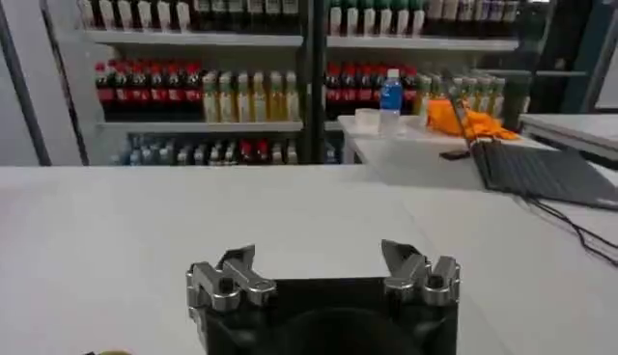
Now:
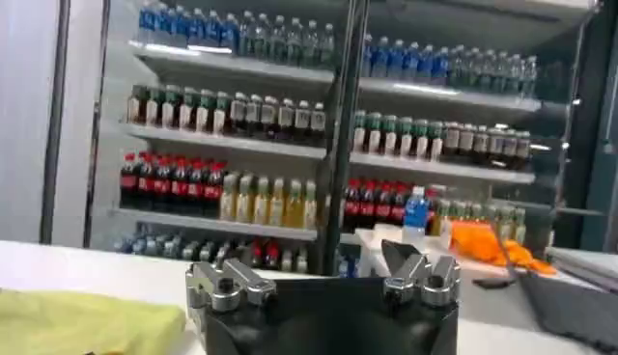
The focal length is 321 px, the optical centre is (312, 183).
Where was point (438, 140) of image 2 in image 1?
[420, 12]
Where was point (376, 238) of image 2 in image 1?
[356, 123]
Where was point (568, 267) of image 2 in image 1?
[537, 132]
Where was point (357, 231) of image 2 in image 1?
[339, 118]
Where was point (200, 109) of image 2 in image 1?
[160, 4]
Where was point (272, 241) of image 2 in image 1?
[261, 137]
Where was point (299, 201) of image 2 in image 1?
[281, 94]
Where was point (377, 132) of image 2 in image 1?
[354, 10]
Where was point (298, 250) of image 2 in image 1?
[287, 141]
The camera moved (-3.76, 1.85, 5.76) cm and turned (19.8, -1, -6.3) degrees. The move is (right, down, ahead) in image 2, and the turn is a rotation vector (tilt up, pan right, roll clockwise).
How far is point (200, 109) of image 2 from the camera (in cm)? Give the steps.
In image 1: (160, 4)
Lens distortion: small
With the camera's turn undone = (160, 4) rotated by (-19.8, 1, 6.3) degrees = (197, 118)
Disparity in y = 118 - 109 = 9 px, too small to triangulate
Estimated depth ≈ 139.3 cm
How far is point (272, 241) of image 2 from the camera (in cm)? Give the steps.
In image 1: (261, 137)
Lens distortion: small
With the camera's turn undone = (261, 137) rotated by (-19.8, 1, 6.3) degrees = (266, 244)
Disparity in x = 266 - 272 = -6 px, too small to triangulate
Estimated depth ≈ 150.9 cm
